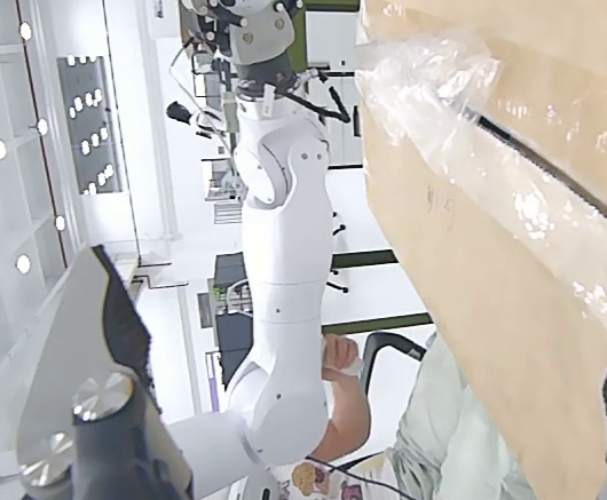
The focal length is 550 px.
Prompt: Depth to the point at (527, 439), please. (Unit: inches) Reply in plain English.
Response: The depth of the point at (527, 439) is 7.4 inches.

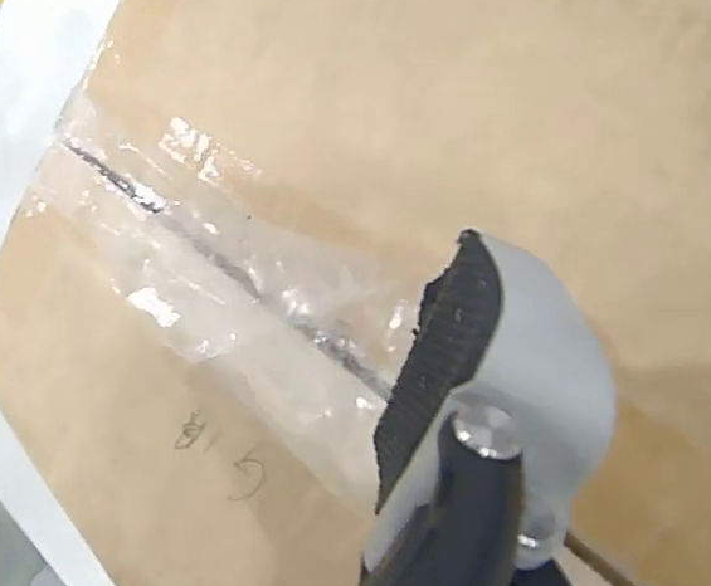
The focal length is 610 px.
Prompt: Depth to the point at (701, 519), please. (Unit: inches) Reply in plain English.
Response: The depth of the point at (701, 519) is 5.8 inches.

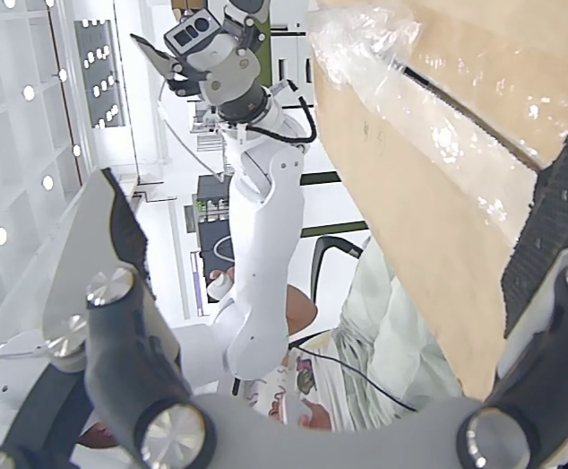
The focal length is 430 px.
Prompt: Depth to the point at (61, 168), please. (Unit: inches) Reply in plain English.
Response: The depth of the point at (61, 168) is 265.6 inches.

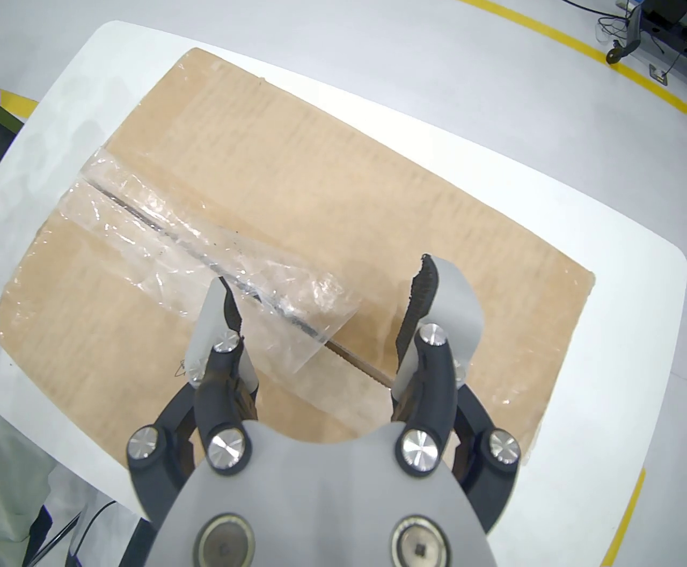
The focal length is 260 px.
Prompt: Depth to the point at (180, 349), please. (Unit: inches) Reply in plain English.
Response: The depth of the point at (180, 349) is 5.5 inches.

